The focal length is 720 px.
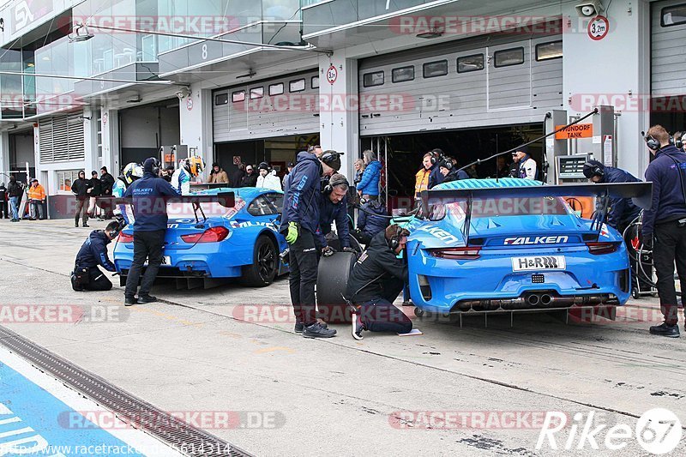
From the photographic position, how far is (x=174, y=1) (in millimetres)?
21250

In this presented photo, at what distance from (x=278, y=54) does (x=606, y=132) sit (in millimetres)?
9682

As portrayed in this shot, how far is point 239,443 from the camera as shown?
13.7 ft

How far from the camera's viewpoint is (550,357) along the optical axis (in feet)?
19.4

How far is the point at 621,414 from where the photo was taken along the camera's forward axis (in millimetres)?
4480

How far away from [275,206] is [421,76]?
7.25m

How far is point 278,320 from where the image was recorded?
25.6 feet

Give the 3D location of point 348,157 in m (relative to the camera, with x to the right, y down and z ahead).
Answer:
(0.14, -1.80, 18.12)

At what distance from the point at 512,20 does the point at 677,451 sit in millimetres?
11486

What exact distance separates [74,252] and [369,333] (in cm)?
1011

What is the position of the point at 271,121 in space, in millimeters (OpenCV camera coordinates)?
(-2132, -3191, 21359)

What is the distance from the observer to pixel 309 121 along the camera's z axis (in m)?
19.8

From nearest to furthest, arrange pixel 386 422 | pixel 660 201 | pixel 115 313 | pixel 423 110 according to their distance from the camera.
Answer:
pixel 386 422 < pixel 660 201 < pixel 115 313 < pixel 423 110

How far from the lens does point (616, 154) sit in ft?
39.4

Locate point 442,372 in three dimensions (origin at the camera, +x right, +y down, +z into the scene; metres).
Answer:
(0.78, 1.12, 5.57)

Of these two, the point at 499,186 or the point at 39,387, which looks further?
the point at 499,186

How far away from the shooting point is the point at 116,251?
9523mm

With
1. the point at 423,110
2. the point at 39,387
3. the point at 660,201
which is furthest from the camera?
the point at 423,110

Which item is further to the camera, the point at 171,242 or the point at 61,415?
the point at 171,242

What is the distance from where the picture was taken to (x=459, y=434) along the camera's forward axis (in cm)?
424

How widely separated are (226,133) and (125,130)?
30.3 feet

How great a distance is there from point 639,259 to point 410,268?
313 centimetres

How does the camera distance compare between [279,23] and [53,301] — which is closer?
[53,301]
